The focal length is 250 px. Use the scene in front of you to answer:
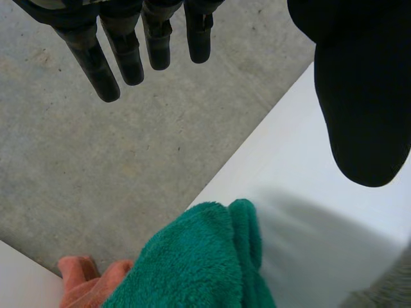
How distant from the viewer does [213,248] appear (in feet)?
0.557

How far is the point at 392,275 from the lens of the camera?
15.2 cm

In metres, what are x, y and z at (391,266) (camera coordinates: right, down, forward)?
(0.115, 0.069, 0.155)

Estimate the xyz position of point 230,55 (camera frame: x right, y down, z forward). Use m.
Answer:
(0.054, -0.220, 0.548)

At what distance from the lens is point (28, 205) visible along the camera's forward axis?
0.493 meters

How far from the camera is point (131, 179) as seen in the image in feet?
1.740

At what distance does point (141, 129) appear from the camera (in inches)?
20.62

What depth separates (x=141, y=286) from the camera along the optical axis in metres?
0.147

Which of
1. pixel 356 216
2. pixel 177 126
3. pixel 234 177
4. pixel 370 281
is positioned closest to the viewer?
pixel 370 281

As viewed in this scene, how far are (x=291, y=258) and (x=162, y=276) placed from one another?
12.7 centimetres

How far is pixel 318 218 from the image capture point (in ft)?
0.747

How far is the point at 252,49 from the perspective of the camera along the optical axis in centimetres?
55.7

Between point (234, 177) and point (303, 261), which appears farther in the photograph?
point (234, 177)

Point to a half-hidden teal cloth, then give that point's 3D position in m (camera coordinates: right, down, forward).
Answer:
(193,263), at (-0.007, 0.064, 0.151)

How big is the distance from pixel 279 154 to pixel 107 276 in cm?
33.0

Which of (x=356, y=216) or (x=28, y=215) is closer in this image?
(x=356, y=216)

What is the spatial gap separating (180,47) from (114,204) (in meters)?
0.357

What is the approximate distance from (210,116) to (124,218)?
28.7 centimetres
